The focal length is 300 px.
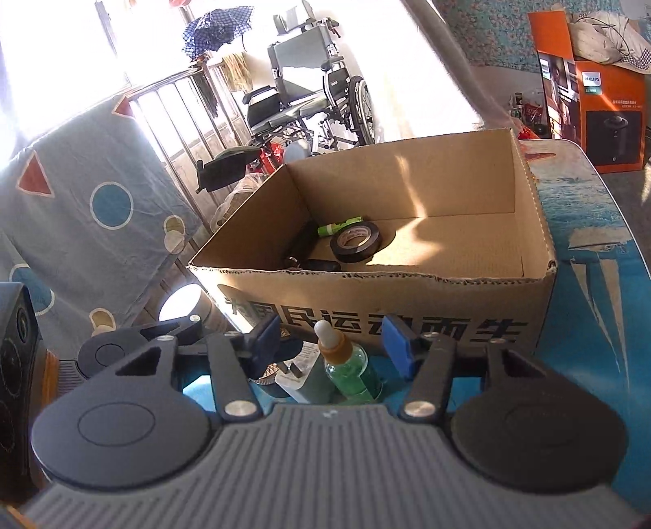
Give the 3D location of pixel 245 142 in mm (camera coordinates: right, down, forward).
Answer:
(-595, -740, 2003)

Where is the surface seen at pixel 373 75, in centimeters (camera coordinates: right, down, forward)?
(19.5, -77.7, 121.1)

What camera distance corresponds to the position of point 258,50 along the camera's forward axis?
6.028 feet

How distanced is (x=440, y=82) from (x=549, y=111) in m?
0.763

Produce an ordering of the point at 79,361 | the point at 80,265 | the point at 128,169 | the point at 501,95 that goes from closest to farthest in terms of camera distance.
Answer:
the point at 79,361, the point at 80,265, the point at 128,169, the point at 501,95

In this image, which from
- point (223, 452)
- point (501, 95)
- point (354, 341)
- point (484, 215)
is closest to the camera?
point (223, 452)

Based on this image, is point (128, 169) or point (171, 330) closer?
point (171, 330)

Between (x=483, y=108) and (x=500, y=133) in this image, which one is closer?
(x=500, y=133)

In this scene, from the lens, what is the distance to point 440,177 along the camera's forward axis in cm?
35.6

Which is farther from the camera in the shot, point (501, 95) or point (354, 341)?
point (501, 95)

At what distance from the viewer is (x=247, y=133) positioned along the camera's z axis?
2015 mm

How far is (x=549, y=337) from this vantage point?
0.206 metres

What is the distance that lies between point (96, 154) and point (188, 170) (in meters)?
0.612

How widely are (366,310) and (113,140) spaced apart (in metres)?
1.475

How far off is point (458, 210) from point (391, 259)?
4.50 inches

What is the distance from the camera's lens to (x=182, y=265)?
150.6 cm

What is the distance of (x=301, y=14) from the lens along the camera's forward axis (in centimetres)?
150.6

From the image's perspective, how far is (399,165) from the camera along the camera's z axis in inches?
14.59

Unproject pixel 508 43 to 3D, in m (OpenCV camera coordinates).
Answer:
(1.091, -1.251, 1.306)

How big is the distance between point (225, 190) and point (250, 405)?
1.949 meters

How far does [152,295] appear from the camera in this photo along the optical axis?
132.1cm

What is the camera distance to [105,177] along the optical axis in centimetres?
107.5

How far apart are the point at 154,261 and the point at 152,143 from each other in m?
0.632
